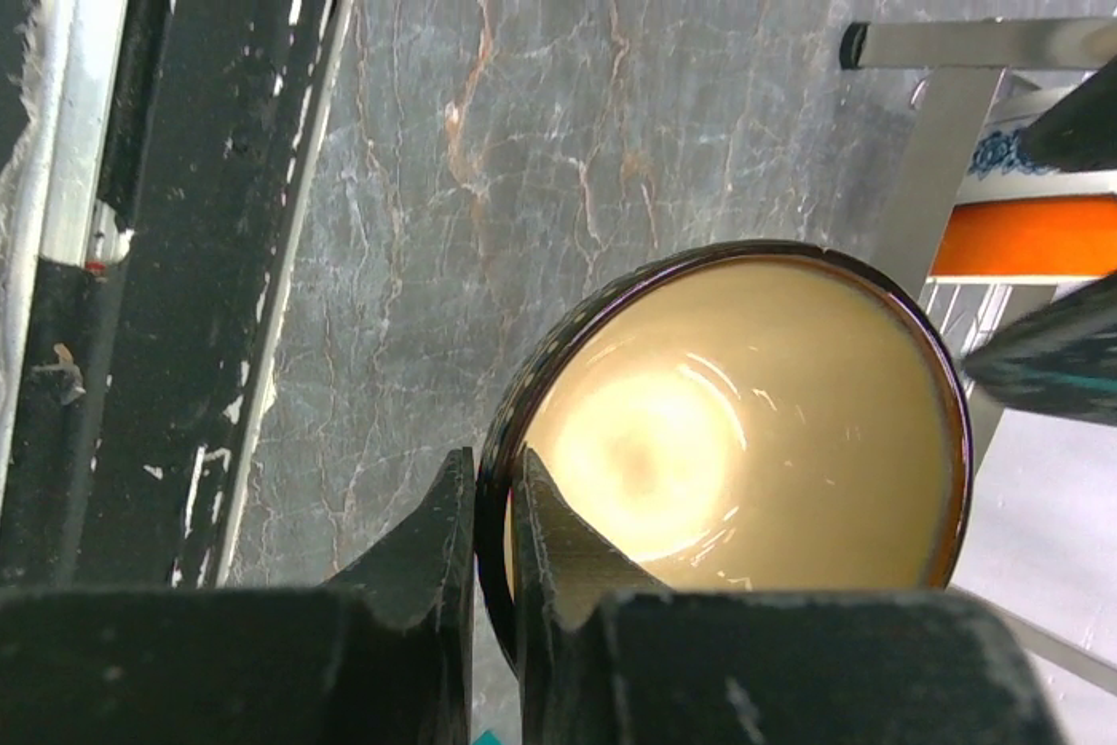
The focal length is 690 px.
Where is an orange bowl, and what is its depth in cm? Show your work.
Location: (1031, 240)
Opposite edges: (1035, 200), (1038, 283)
Span in the image = √((1038 - 1035)² + (283 - 200)²) = 83 px
Real span ≈ 3.9 cm
Depth = focal length × real span / span in the image = 690 × 3.9 / 83 = 32.4 cm
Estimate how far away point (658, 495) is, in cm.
18.2
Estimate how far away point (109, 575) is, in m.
0.205
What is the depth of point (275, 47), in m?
0.183
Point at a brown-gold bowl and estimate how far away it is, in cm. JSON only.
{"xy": [734, 406], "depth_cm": 17.8}
